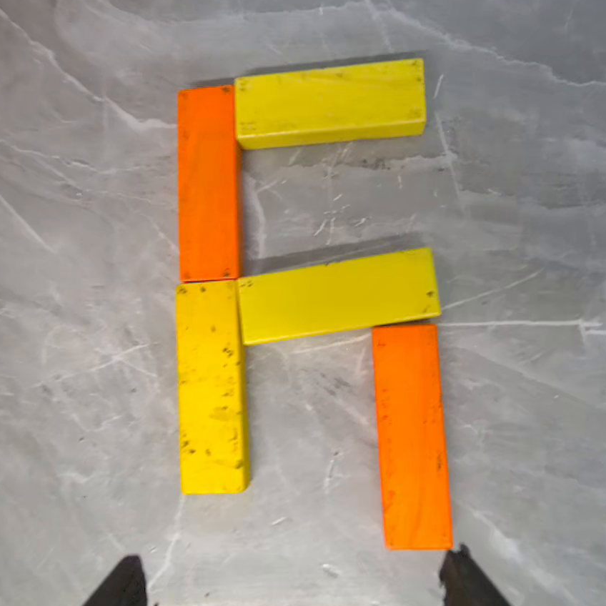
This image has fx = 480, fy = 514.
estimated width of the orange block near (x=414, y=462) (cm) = 3
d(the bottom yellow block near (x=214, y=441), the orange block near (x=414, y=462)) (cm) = 9
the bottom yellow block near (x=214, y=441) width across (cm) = 3
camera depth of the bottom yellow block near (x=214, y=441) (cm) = 22
